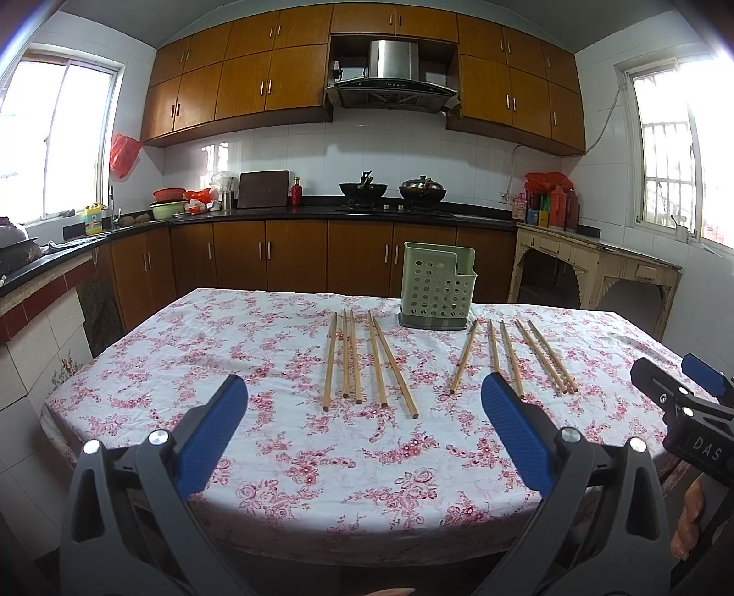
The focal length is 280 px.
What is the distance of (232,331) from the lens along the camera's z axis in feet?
1.446

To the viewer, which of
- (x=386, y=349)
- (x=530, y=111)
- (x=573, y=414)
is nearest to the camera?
(x=573, y=414)

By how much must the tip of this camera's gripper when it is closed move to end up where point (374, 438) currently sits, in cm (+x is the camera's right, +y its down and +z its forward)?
(0.9, 10.3, 12.4)

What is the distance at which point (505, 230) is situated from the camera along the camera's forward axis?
5.064 feet

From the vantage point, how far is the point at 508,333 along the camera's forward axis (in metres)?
0.490

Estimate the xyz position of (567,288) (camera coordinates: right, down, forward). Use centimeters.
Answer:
(130.0, -6.9, 148.1)

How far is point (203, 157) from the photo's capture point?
75.55 inches

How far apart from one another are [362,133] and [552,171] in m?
1.666

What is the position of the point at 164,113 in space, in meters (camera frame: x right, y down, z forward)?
(-1.611, -1.484, 1.432)

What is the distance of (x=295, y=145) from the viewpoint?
1.910 meters

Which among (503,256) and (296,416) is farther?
(503,256)

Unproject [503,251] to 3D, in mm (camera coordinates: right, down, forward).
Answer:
(855, -295, 1592)

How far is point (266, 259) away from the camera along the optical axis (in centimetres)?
163.7

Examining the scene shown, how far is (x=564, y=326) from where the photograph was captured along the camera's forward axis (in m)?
0.528

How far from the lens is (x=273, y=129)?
73.22 inches

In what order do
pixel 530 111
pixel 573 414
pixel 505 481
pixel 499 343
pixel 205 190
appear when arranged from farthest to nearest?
pixel 205 190, pixel 530 111, pixel 499 343, pixel 573 414, pixel 505 481

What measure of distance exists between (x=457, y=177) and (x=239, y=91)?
176.2cm

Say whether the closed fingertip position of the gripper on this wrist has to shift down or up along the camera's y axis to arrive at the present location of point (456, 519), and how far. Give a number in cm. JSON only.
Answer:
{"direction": "down", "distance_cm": 14.0}

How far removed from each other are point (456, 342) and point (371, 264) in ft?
4.036

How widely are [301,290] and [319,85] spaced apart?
1.368 metres

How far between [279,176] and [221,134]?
2.402 ft

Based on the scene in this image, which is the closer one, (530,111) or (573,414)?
(573,414)

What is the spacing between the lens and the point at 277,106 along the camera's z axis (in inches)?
58.29

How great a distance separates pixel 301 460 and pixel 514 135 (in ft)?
7.635

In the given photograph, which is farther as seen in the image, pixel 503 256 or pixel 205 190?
pixel 205 190

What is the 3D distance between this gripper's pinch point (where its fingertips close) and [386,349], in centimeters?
29.2

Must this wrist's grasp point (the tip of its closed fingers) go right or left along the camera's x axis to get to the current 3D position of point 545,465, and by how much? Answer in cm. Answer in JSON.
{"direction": "right", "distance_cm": 5.2}
